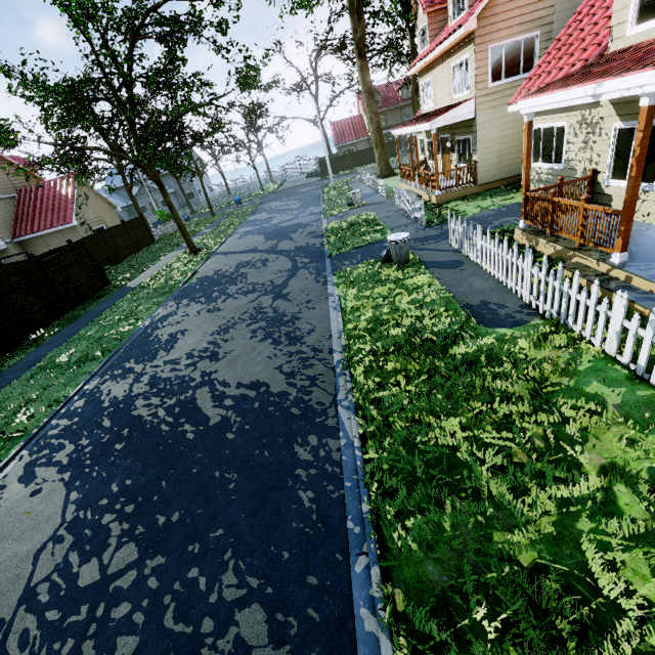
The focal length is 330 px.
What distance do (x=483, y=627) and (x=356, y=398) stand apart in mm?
3282

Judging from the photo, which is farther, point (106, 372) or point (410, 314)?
point (106, 372)

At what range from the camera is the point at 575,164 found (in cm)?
1041

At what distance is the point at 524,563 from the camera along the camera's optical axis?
3.21 meters

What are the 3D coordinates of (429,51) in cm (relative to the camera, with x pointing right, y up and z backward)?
(500, 1354, -1608)

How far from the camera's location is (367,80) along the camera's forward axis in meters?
26.2

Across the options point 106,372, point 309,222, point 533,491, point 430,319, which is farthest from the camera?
point 309,222

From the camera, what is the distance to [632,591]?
2824 mm

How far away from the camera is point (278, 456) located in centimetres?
502

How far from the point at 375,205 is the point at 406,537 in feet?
62.4

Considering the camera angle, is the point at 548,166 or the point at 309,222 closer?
the point at 548,166

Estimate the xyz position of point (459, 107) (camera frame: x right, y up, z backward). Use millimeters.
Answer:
(5597, 9342, -13938)

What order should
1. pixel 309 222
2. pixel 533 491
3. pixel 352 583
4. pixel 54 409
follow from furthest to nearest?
1. pixel 309 222
2. pixel 54 409
3. pixel 533 491
4. pixel 352 583

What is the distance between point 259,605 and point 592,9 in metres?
17.0

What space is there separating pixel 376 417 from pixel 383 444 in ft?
1.80

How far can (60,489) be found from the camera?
5547mm

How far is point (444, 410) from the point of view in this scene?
4938mm

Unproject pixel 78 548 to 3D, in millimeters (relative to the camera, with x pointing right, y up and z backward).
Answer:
(-3412, -3020, -4484)

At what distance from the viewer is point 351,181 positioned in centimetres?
3412

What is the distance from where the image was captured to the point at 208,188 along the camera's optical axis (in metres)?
63.6

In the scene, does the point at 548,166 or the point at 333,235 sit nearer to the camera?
the point at 548,166

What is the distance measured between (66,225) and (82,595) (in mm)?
29282

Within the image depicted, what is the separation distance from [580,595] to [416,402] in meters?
2.66
